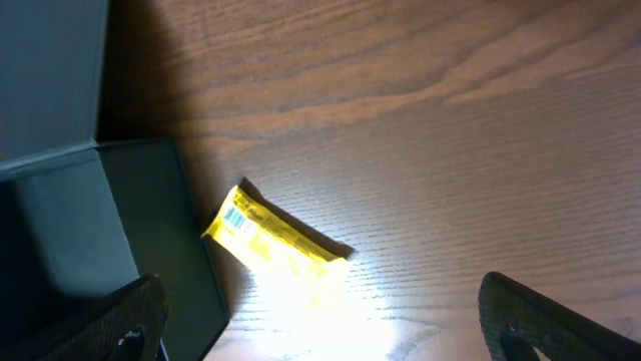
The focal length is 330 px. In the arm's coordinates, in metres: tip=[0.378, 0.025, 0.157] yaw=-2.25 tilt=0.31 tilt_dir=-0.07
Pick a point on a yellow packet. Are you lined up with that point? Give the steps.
Yellow packet: pixel (276, 252)
Spot straight below the gripper: (357, 186)
Offset right in the picture ≈ -0.062 m
Offset up in the picture ≈ -0.052 m
Picture right, in the arm's axes = (cos(yaw), sin(yaw)) = (cos(-2.25), sin(-2.25)) = (-0.628, -0.778)
Picture up, in the arm's axes = (-sin(yaw), cos(yaw)) = (0.778, -0.628)
Move = offset right * picture right + offset up * picture up = -0.062 * (-0.628, -0.778) + (-0.052) * (0.778, -0.628) = (-0.002, 0.081) m
Goal = tip + move = (0.378, 0.025) + (-0.002, 0.081) = (0.376, 0.106) m
Length of the move = sqrt((-0.002)^2 + 0.081^2) = 0.081 m
Lined up (within 0.02 m)? 0.081 >= 0.02, so no
